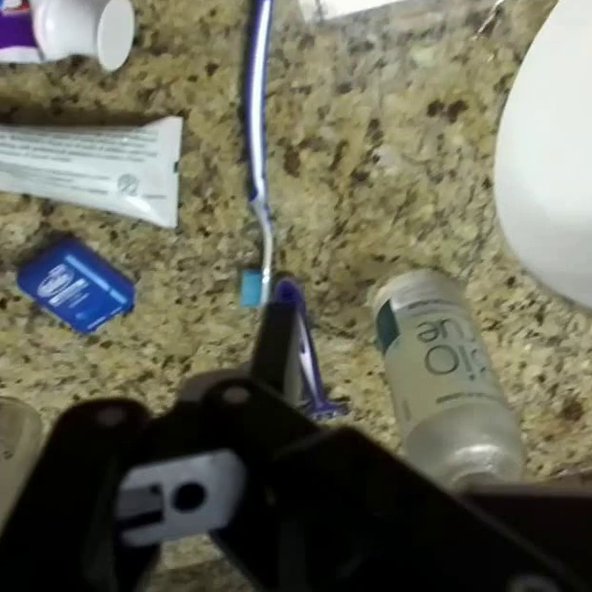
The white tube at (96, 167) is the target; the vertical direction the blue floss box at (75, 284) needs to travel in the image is up.
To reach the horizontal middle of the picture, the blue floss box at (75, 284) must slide right.
